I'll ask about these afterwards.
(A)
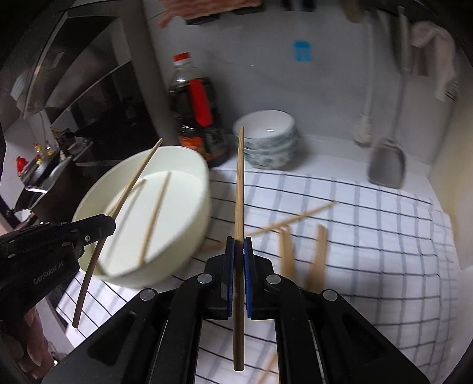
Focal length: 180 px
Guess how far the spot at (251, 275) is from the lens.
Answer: approximately 83 mm
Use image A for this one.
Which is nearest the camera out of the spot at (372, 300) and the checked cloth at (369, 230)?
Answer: the spot at (372, 300)
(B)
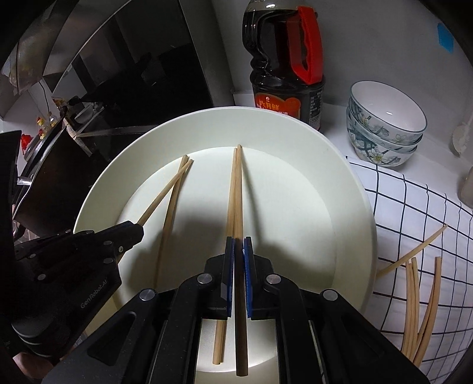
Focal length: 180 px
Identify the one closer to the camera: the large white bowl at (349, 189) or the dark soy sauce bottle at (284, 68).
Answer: the large white bowl
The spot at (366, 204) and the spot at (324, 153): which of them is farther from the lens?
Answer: the spot at (324, 153)
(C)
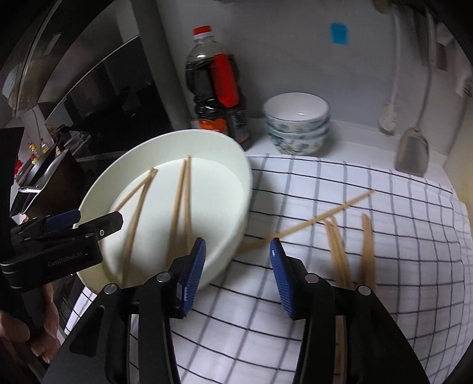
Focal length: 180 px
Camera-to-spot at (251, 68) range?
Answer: approximately 296 mm
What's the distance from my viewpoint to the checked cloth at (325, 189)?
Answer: approximately 261 mm
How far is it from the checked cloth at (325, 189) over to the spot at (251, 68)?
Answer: approximately 275 mm
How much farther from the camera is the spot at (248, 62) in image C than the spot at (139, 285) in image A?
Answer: 80 mm
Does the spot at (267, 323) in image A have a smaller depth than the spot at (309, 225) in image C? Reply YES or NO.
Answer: YES
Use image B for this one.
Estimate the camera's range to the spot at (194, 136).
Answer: approximately 227 mm
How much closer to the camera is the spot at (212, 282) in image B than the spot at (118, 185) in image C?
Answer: 228 mm
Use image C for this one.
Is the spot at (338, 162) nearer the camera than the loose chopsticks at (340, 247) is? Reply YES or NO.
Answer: NO
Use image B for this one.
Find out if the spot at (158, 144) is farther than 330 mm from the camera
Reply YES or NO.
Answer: NO
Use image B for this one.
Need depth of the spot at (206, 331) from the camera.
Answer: approximately 129 mm
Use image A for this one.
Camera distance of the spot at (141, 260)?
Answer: approximately 242 mm
